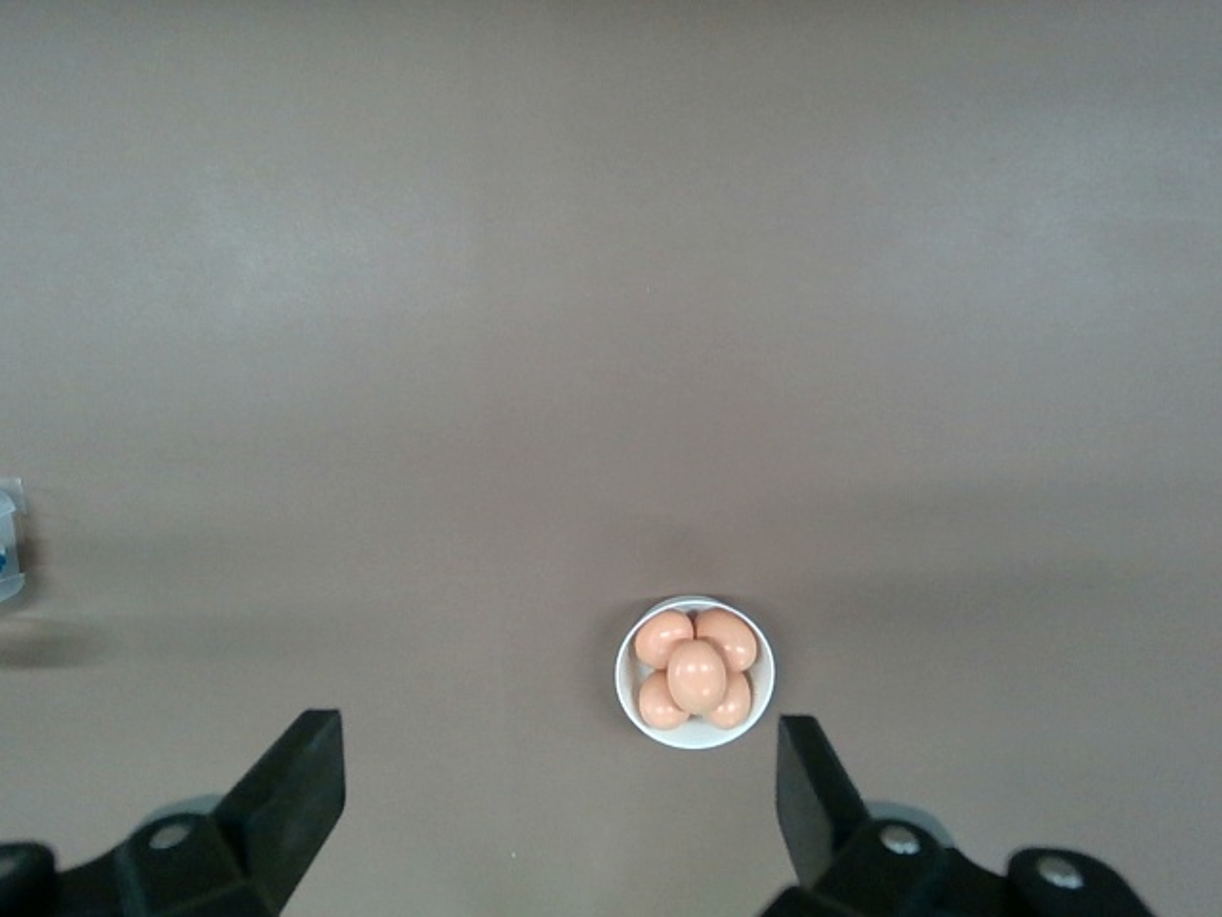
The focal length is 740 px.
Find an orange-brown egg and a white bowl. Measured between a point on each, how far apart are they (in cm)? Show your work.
Orange-brown egg: at (697, 669), depth ~ 51.9 cm
White bowl: at (697, 734), depth ~ 56.1 cm
Gap in the image plane ~ 6.2 cm
Depth gap = 56.1 - 51.9 = 4.2 cm
Total distance = sqrt(gap in the image plane**2 + depth gap**2) = sqrt(6.2**2 + 4.2**2) = 7.5 cm
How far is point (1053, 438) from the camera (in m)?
0.560
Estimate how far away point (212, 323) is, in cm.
55.7
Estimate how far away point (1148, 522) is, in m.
0.569
